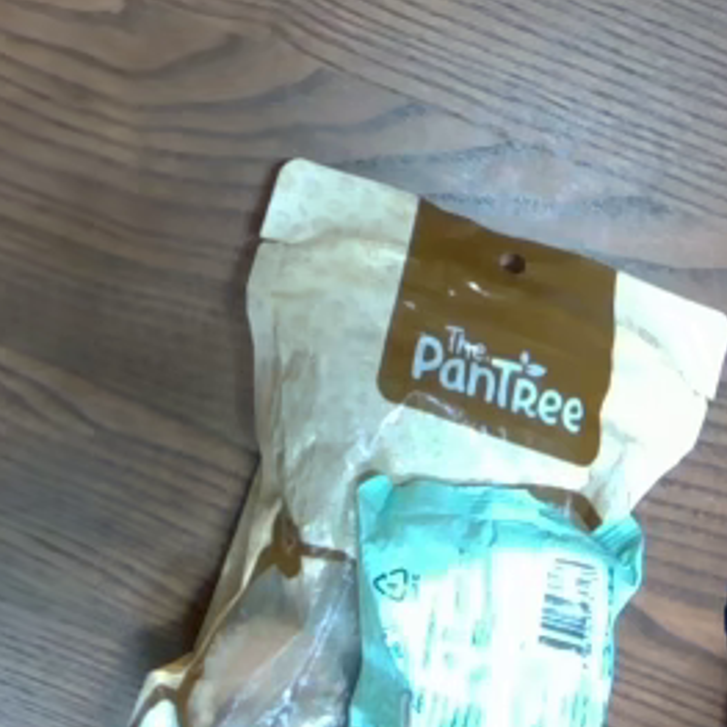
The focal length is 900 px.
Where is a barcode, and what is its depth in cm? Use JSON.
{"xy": [568, 606], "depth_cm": 23.6}
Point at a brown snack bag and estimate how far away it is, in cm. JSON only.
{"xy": [471, 360], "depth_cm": 25.8}
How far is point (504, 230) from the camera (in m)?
0.29
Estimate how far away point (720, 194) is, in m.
0.29
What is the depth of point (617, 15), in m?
0.29
